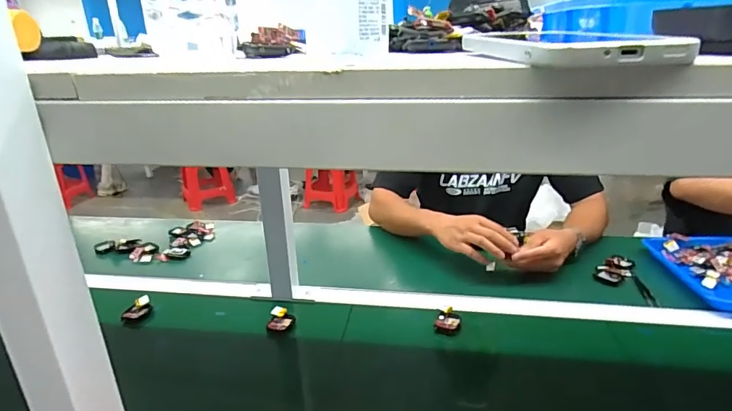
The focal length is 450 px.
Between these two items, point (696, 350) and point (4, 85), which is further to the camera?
point (696, 350)

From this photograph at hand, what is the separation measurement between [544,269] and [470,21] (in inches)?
20.10

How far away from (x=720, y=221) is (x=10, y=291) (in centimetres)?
132.8

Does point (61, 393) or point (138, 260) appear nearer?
point (61, 393)

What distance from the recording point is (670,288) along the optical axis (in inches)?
30.13

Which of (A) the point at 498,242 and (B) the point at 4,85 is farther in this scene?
(A) the point at 498,242

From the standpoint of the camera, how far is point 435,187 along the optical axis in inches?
43.86

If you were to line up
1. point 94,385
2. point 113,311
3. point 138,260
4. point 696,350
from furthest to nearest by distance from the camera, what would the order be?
point 138,260, point 113,311, point 696,350, point 94,385

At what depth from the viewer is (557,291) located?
32.81 inches

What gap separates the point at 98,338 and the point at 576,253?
815 mm

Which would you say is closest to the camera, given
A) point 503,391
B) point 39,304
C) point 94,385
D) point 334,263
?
point 39,304

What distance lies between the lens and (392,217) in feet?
3.13

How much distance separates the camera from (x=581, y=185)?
103.8 centimetres

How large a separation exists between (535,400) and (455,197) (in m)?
0.56

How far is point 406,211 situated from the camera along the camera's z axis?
0.94 metres

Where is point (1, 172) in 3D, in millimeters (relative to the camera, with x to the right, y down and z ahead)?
(-209, -19, 257)

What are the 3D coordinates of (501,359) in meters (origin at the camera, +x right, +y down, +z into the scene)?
(0.351, 0.402, 1.164)

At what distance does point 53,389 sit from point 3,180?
0.15 meters

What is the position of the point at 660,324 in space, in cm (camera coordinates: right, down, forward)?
(46.0, 18.6, 70.0)

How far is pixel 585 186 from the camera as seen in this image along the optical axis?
3.395 feet

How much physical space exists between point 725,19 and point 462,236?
59.5 cm

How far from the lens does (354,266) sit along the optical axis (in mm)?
1065

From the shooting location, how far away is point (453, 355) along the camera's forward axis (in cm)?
120.5
